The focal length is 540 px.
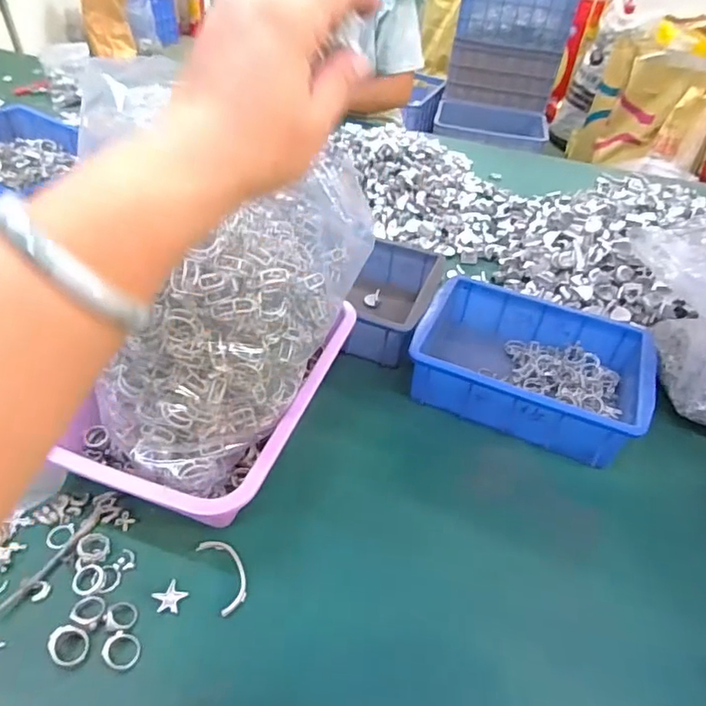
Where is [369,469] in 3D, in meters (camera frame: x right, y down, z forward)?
(0.017, 0.118, 0.547)

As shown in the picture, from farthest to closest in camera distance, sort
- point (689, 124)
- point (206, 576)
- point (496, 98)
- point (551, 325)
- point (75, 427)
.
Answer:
point (496, 98), point (689, 124), point (551, 325), point (75, 427), point (206, 576)

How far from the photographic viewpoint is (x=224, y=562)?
451mm

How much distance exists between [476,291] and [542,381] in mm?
139

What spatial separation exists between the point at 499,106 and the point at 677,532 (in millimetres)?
2271

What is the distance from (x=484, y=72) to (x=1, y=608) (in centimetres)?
262.4

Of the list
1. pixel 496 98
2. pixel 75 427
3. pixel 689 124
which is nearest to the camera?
pixel 75 427

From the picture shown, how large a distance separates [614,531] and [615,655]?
4.77 inches

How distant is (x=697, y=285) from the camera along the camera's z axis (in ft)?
2.03

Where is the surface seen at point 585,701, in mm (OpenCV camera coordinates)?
(176, 264, 408)

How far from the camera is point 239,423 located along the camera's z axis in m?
0.45

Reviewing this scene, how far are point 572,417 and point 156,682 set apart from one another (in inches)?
16.58

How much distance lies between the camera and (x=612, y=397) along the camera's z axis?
2.005 ft

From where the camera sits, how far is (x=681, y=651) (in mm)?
436

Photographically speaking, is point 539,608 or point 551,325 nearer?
point 539,608

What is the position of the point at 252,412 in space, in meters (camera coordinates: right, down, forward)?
(-0.085, 0.050, 0.451)

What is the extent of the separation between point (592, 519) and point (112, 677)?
440 mm

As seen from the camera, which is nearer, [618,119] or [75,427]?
[75,427]

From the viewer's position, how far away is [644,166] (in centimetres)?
135.7

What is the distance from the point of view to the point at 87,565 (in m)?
0.44

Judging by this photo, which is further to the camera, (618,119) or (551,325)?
(618,119)

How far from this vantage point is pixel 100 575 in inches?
17.04

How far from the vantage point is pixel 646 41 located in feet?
7.20
